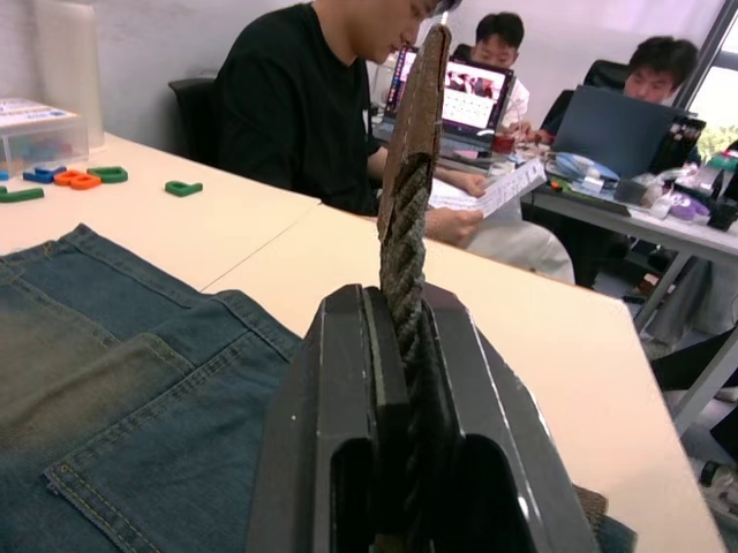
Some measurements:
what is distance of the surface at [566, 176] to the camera 130.6 cm
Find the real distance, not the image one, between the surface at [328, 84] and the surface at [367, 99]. 17.3 cm
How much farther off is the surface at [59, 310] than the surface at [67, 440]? 9.6 cm
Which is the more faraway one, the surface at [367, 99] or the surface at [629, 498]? the surface at [367, 99]
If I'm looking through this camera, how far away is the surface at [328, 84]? 84.8 cm
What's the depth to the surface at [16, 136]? 52.0 cm
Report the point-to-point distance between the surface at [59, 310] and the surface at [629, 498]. 42.7 cm
